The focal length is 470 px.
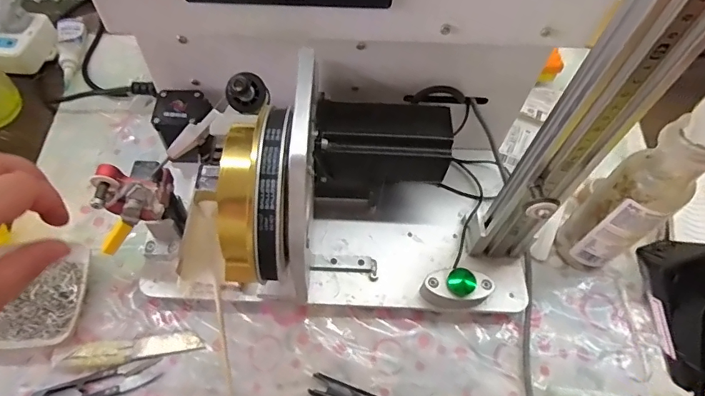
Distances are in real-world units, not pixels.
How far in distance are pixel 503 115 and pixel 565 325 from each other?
200 millimetres

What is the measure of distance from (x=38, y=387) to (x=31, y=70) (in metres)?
0.382

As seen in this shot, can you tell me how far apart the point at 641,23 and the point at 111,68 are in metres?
0.588

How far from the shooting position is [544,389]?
417 mm

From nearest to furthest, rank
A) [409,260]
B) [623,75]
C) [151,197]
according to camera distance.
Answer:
[623,75] → [151,197] → [409,260]

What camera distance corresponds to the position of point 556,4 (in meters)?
0.311

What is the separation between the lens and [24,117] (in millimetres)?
521

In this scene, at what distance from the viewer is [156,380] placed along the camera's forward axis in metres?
0.392

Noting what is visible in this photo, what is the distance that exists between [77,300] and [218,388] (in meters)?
0.154

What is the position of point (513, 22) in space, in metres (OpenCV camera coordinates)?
(0.110, -0.121, 0.327)

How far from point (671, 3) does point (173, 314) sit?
416mm

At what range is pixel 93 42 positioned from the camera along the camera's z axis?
1.929ft

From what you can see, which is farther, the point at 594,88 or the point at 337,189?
the point at 337,189

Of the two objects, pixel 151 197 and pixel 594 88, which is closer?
pixel 594 88

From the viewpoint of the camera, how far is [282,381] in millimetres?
400

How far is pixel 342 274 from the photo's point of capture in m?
0.432

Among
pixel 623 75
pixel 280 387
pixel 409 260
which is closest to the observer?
pixel 623 75

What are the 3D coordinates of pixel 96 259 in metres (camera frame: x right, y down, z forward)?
(-0.244, 0.058, 0.431)

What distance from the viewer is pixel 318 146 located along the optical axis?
1.241 ft

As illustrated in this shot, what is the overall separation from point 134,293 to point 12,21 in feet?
1.296

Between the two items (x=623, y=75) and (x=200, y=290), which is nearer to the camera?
(x=623, y=75)

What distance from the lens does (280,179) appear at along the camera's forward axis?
0.267 meters

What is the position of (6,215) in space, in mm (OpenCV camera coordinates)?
(-172, 9, 220)
